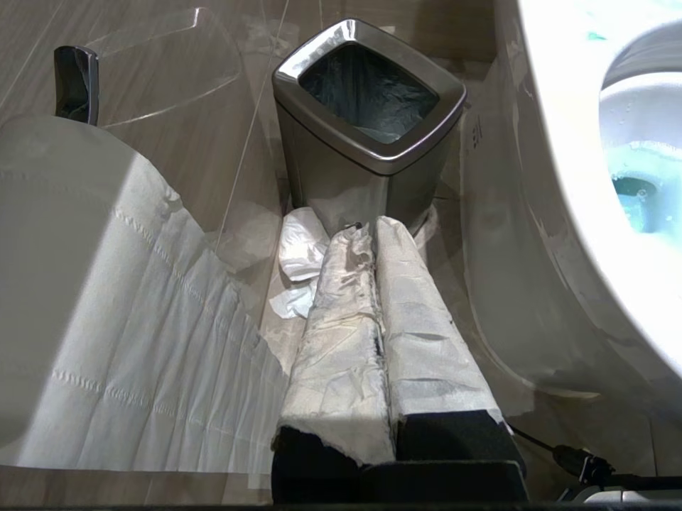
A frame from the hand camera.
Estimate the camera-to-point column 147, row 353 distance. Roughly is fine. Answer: 17 centimeters
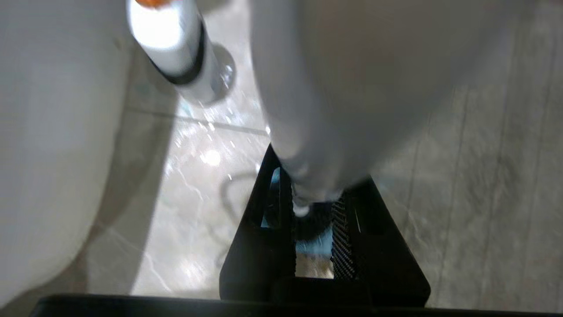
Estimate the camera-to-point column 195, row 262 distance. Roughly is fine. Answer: 46 centimeters
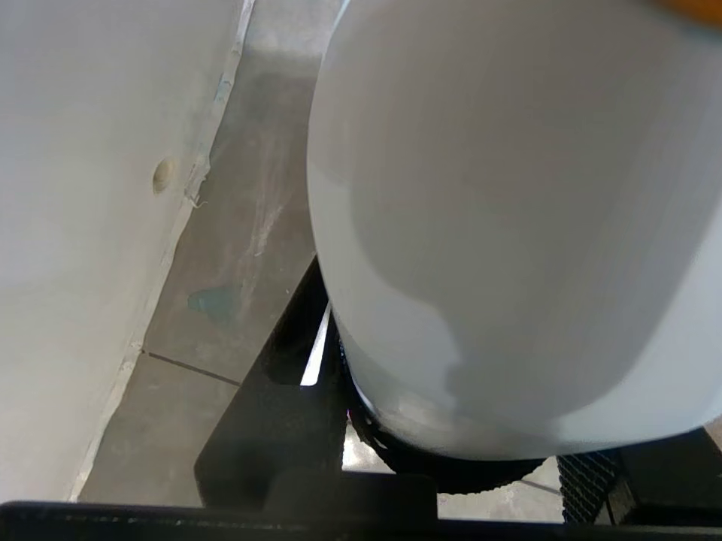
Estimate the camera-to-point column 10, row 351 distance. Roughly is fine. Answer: 19 centimeters
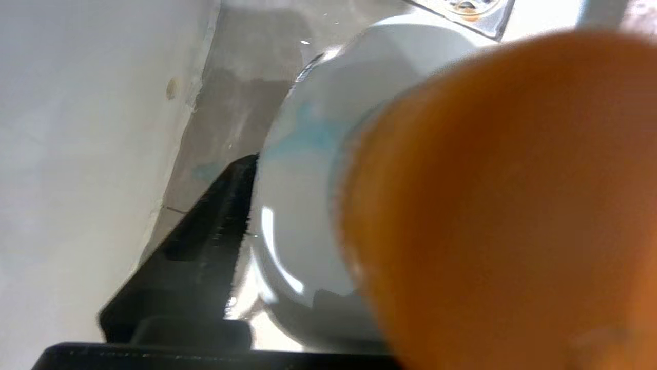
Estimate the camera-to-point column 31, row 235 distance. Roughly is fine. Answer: 17 centimeters
